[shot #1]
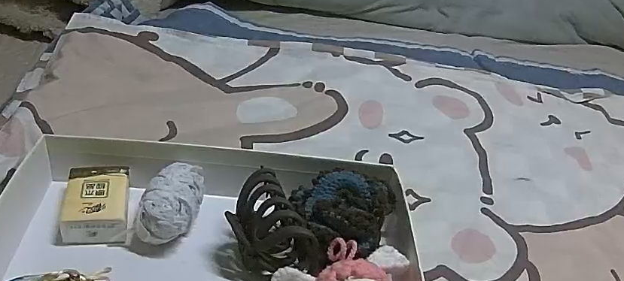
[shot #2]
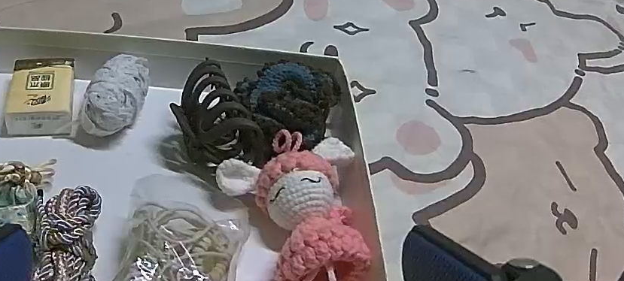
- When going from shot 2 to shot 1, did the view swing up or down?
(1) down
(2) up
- (2)
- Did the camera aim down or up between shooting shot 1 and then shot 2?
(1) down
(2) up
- (1)
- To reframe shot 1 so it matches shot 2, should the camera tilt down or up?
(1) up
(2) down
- (2)
